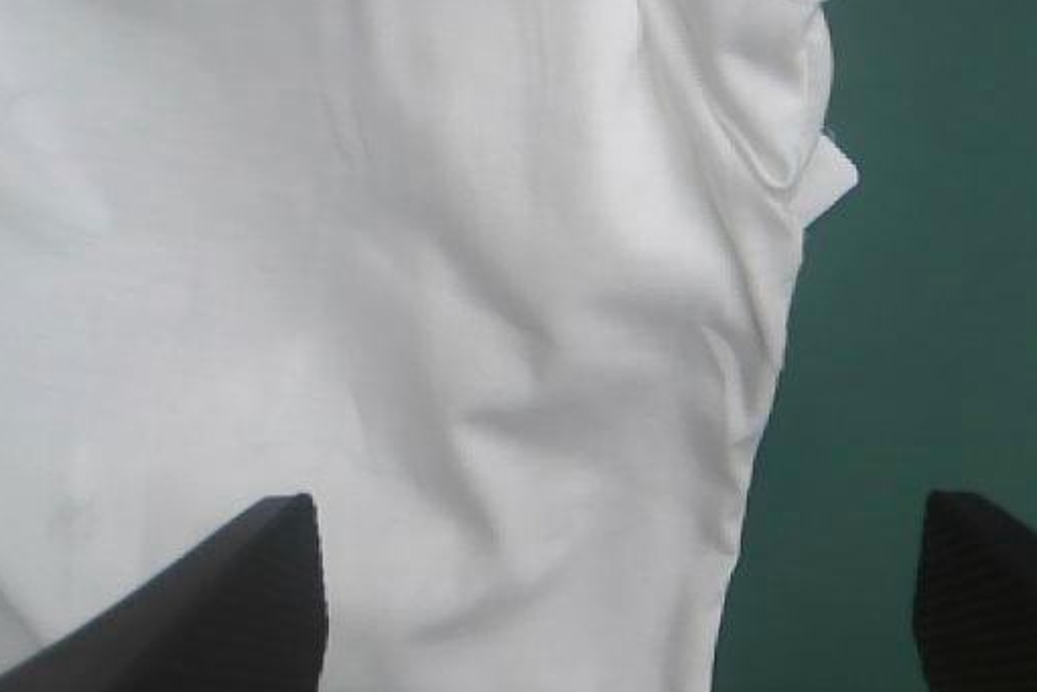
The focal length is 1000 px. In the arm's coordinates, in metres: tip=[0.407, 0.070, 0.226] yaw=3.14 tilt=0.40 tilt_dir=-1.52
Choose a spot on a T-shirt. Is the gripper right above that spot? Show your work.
T-shirt: pixel (362, 268)
Spot straight below the gripper: (617, 442)
Gap right in the picture ≈ -0.068 m
Gap up in the picture ≈ 0.045 m
Picture right, in the arm's axes = (cos(yaw), sin(yaw)) = (cos(3.14), sin(3.14)) = (-1.000, 0.002)
Picture up, in the arm's axes = (-sin(yaw), cos(yaw)) = (-0.002, -1.000)
Move = gap right × picture right + gap up × picture up = -0.068 × (-1.000, 0.002) + 0.045 × (-0.002, -1.000) = (0.068, -0.045) m
Target = tip + move = (0.407, 0.070) + (0.068, -0.045) = (0.475, 0.025) m
Distance to move = √(0.068² + (-0.045)²) = 0.082 m
Lined up (within 0.02 m)? 0.082 ≥ 0.02, so no
